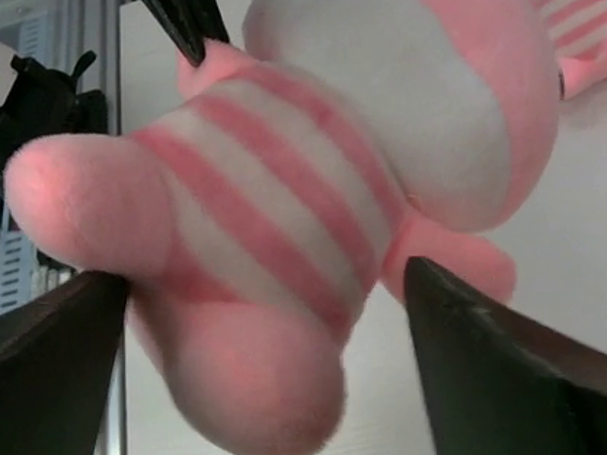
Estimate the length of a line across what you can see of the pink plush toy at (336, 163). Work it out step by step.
Actual size: about 14.4 cm
Edges: (137, 326), (532, 4)
Apparent size = sqrt((532 - 137)^2 + (326 - 4)^2) = 510 px
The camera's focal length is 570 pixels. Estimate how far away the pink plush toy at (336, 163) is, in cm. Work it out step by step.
Depth = focal length * actual size / apparent size = 570 * 14.4 / 510 = 16.1 cm
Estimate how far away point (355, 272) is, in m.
0.149
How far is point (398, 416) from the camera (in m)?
0.410
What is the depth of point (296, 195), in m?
0.142
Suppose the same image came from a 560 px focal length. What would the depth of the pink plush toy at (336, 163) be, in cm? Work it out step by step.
Depth = focal length * actual size / apparent size = 560 * 14.4 / 510 = 15.8 cm
